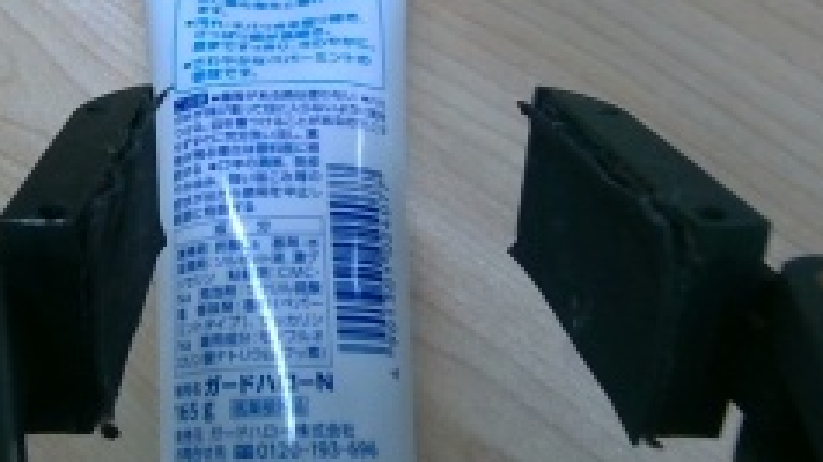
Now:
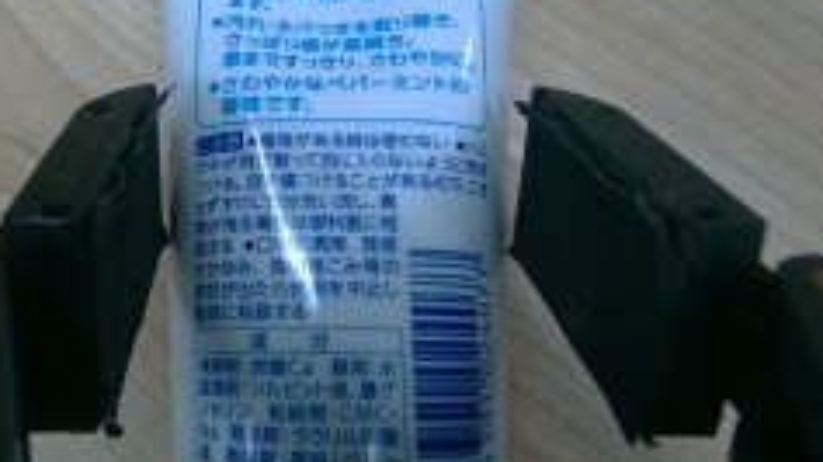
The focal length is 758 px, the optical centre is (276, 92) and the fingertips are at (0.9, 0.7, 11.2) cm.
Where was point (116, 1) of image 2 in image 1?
[111, 23]
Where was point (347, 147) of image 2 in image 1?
[282, 99]
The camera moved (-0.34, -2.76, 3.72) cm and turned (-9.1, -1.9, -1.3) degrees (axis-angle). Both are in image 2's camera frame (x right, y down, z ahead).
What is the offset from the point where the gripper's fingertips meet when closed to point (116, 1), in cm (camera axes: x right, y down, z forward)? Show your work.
Same point in image 1: (111, 23)
Lens distortion: small
Corrected for the turn = (111, 23) rotated by (9.1, 1.9, 1.3) degrees = (136, -104)
Shift in y = -104 - 1 = -105 px
Pixels from centre = -104 - 92 = -196 px
Depth = (focal length · move down - pixels from centre · move ahead) / shift = (758 · (-2.76) - (-196) · 3.72) / (-105) = (-2092.08 - (-729.12)) / (-105) = -1362.96 / (-105) = 13.0 cm
Right of the camera = (x - centre x) · depth / focal length = (116 - 276) · 13.0 / 758 = -2.7 cm
Down from the camera = (y - centre y) · depth / focal length = (1 - 92) · 13.0 / 758 = -1.6 cm
Offset = (right, down, depth) - fingertips = (-2.7, -1.6, 13.0) - (0.9, 0.7, 11.2) = (-3.6, -2.3, 1.8) cm
Between the fingers? no
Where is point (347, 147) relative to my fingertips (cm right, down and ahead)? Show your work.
Same point in image 1: (282, 99)
Lens distortion: small
Corrected for the turn = (282, 99) rotated by (9.1, 1.9, 1.3) degrees = (309, -22)
Shift in y = -22 - 147 = -169 px
Pixels from centre = -22 - 92 = -114 px
Depth = (focal length · move down - pixels from centre · move ahead) / shift = (758 · (-2.76) - (-114) · 3.72) / (-169) = (-2092.08 - (-424.08)) / (-169) = -1668 / (-169) = 9.9 cm
Right of the camera = (x - centre x) · depth / focal length = (347 - 276) · 9.9 / 758 = 0.9 cm
Down from the camera = (y - centre y) · depth / focal length = (147 - 92) · 9.9 / 758 = 0.7 cm
Offset = (right, down, depth) - fingertips = (0.9, 0.7, 9.9) - (0.9, 0.7, 11.2) = (0.0, 0.0, -1.3) cm
Between the fingers? yes
